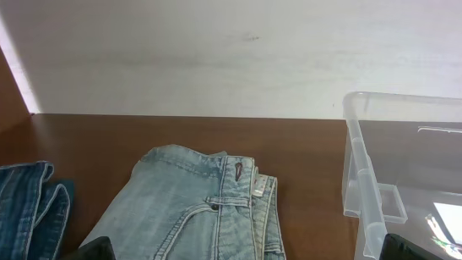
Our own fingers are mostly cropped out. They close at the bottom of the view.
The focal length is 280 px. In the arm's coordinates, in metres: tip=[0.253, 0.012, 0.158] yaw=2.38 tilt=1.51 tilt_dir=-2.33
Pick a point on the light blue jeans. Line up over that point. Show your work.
Light blue jeans: pixel (192, 229)
Going straight down, the gripper lands: below the picture
Error right in the picture ≈ -0.059 m
Error up in the picture ≈ 0.145 m
Picture right, in the arm's axes = (cos(yaw), sin(yaw)) = (cos(2.38), sin(2.38)) = (-0.724, 0.690)
Picture up, in the arm's axes = (-sin(yaw), cos(yaw)) = (-0.690, -0.724)
Move = error right * picture right + error up * picture up = -0.059 * (-0.724, 0.690) + 0.145 * (-0.690, -0.724) = (-0.057, -0.146) m
Target = tip + move = (0.253, 0.012) + (-0.057, -0.146) = (0.196, -0.134) m
Length of the move = sqrt((-0.057)^2 + (-0.146)^2) = 0.157 m
Already lined up (within 0.02 m)? 0.157 >= 0.02, so no
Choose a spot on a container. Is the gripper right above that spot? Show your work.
Container: pixel (432, 170)
Going straight down, the gripper lands: below the picture
Error right in the picture ≈ 0.258 m
Error up in the picture ≈ 0.256 m
Picture right, in the arm's axes = (cos(yaw), sin(yaw)) = (cos(2.38), sin(2.38)) = (-0.724, 0.690)
Picture up, in the arm's axes = (-sin(yaw), cos(yaw)) = (-0.690, -0.724)
Move = error right * picture right + error up * picture up = 0.258 * (-0.724, 0.690) + 0.256 * (-0.690, -0.724) = (-0.363, -0.007) m
Target = tip + move = (0.253, 0.012) + (-0.363, -0.007) = (-0.110, 0.005) m
Length of the move = sqrt((-0.363)^2 + (-0.007)^2) = 0.363 m
Lined up (within 0.02 m)? 0.363 >= 0.02, so no
